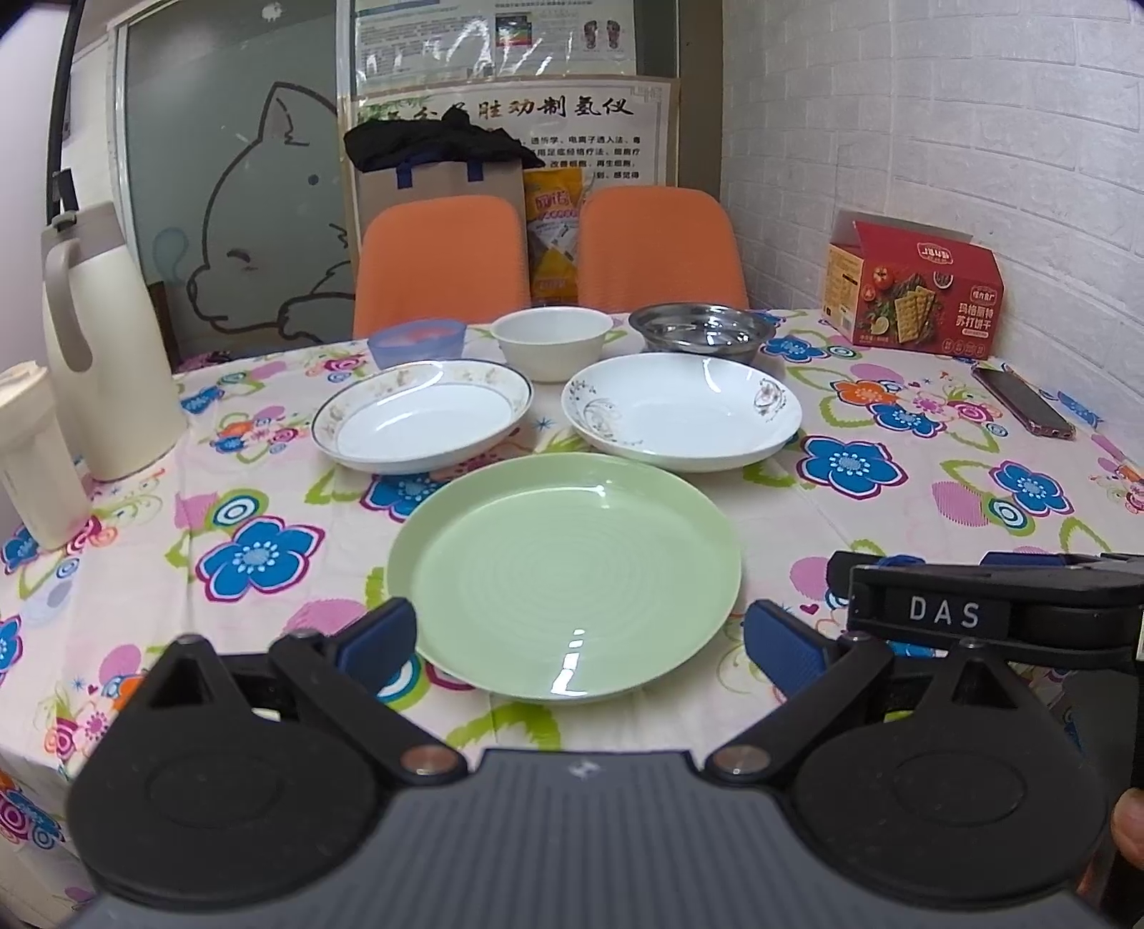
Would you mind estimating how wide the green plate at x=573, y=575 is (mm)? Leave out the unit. 177
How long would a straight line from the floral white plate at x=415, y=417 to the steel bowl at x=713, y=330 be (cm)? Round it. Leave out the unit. 31
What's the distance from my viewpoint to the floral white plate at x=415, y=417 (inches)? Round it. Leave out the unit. 17
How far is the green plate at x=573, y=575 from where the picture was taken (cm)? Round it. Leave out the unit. 28
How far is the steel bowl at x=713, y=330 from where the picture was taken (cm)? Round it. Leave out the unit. 53
